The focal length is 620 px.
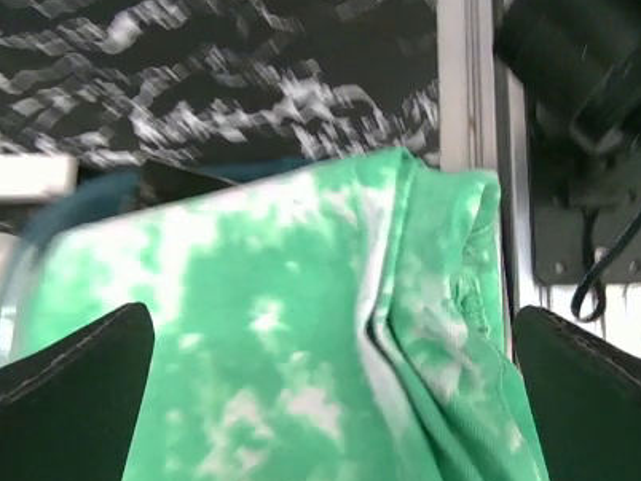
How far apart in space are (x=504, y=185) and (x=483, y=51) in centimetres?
9.2

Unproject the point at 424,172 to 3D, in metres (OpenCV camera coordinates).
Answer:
(0.037, -0.024, 0.217)

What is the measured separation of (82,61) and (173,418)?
32.0 cm

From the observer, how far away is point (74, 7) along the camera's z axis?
1.588ft

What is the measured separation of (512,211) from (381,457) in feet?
0.67

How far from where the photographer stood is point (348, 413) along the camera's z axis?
0.23 m

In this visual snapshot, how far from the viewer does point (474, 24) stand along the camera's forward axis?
15.95 inches

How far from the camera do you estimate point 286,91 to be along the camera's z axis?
16.77 inches

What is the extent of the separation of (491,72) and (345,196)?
220mm

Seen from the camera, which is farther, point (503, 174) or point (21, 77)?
point (21, 77)

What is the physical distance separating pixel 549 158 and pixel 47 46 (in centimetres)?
37.8

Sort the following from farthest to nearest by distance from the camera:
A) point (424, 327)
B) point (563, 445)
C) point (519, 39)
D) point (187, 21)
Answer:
point (187, 21)
point (519, 39)
point (424, 327)
point (563, 445)

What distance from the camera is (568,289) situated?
0.35 m

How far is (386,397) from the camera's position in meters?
0.21

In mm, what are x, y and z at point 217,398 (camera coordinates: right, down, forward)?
(-41, 64, 253)

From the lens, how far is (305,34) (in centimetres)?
43.2

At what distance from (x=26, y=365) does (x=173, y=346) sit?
0.531 feet

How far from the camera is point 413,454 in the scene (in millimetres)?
198

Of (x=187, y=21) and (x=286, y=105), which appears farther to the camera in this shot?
(x=187, y=21)

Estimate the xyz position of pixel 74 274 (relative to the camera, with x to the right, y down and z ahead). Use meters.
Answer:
(-0.111, 0.016, 0.286)

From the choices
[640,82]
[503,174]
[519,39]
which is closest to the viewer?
[640,82]

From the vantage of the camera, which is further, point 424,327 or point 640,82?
point 640,82

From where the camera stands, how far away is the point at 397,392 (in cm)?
20.3
